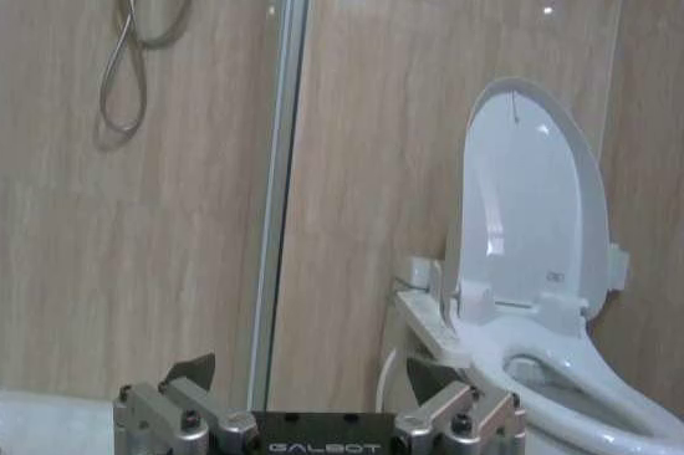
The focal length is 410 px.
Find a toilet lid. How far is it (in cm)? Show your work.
Pixel: (530, 231)
Opposite edges: (463, 184), (605, 206)
Size in the image = sqrt((605 - 463)**2 + (206 - 184)**2) = 144 px
Real size ~ 37.5 cm
Distance from the camera = focal length * real size / size in the image = 410 * 37.5 / 144 = 106.8 cm
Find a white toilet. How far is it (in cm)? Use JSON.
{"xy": [500, 312], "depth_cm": 102.2}
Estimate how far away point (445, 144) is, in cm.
132.7
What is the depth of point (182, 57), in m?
1.195
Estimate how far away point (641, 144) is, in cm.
127.3
